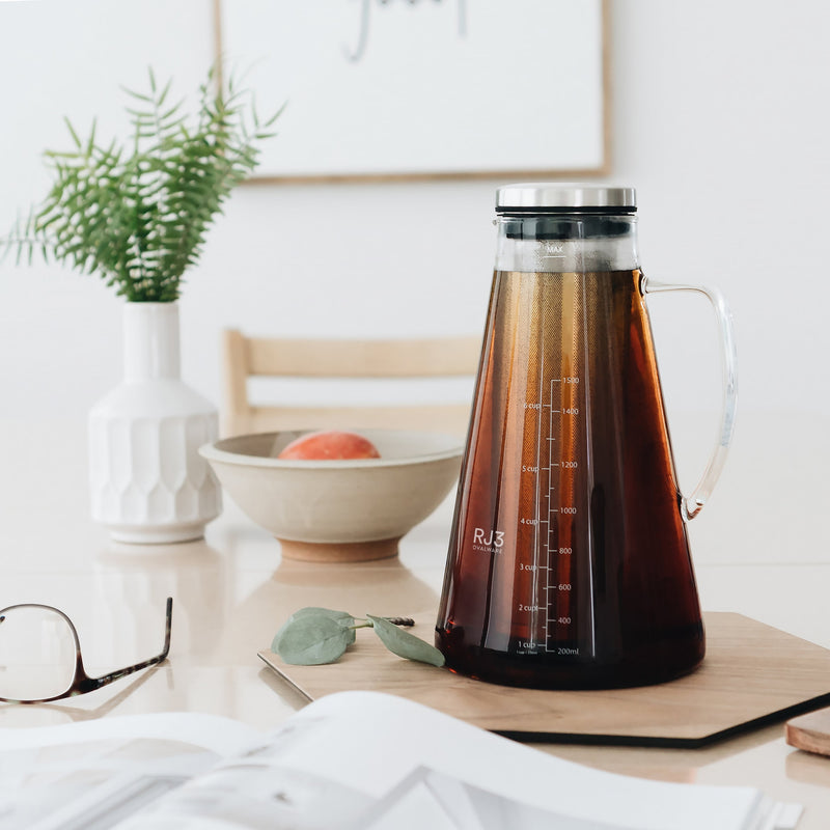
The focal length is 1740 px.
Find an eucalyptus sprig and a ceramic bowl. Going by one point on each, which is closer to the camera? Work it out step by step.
Eucalyptus sprig: at (339, 634), depth ≈ 97.7 cm
Ceramic bowl: at (338, 492), depth ≈ 119.3 cm
Depths: 97.7 < 119.3
Closer to the camera: eucalyptus sprig
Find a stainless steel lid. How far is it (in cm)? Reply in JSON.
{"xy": [563, 197], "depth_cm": 90.7}
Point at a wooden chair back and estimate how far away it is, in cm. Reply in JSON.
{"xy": [342, 366], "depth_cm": 215.3}
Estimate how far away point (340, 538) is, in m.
1.233
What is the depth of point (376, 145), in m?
2.761
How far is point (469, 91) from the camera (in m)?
2.733
